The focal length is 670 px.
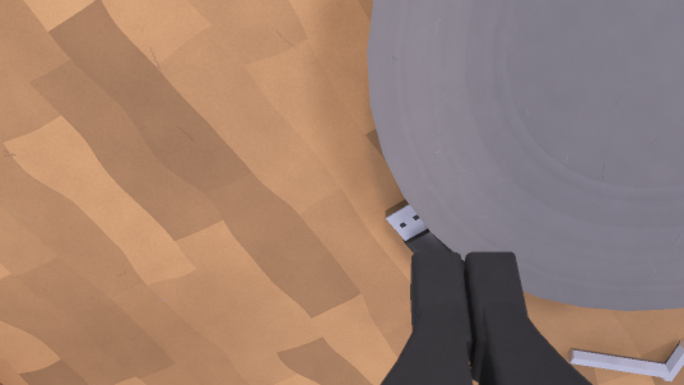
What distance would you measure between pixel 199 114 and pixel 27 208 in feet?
0.239

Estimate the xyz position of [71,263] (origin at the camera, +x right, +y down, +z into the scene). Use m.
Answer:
(-0.097, 0.025, 0.246)

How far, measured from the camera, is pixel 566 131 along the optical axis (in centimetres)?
20.5

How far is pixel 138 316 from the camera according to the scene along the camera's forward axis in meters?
0.260

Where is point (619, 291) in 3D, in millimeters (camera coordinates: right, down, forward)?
(93, 33, 223)

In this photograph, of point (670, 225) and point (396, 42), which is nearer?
point (396, 42)

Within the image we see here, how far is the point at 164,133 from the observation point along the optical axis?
0.701 feet

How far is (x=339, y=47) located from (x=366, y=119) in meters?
0.025

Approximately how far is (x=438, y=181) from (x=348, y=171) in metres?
0.033

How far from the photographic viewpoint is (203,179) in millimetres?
223

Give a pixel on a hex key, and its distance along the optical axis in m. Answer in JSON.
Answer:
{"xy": [634, 363], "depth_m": 0.264}

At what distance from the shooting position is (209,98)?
206 mm

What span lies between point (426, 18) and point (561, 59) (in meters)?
0.045

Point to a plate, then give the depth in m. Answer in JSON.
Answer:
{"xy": [584, 123], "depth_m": 0.203}

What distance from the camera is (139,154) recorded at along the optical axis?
21.9 cm

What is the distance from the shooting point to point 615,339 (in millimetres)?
262

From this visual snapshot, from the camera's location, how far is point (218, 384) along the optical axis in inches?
11.10
